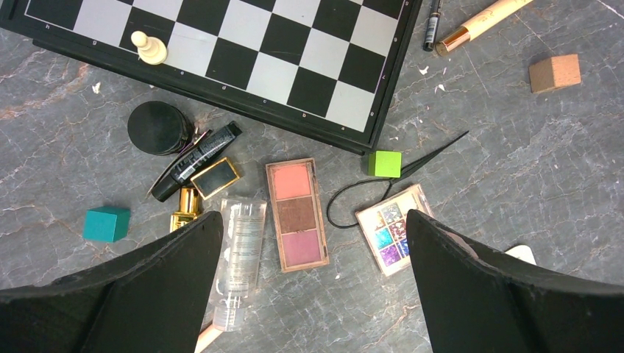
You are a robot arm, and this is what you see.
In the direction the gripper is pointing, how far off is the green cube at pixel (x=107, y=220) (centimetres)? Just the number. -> 6.3
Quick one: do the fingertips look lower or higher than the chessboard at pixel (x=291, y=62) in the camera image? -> Lower
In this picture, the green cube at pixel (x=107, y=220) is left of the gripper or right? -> left
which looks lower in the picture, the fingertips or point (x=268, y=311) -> Point (x=268, y=311)
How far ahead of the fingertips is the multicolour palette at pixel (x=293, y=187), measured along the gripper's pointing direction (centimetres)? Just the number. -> 10.7
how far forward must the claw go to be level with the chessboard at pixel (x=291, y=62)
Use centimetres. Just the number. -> 16.9
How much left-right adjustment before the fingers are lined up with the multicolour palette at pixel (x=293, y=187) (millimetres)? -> 20 to the left
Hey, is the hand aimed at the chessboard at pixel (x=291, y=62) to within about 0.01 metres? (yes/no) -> No
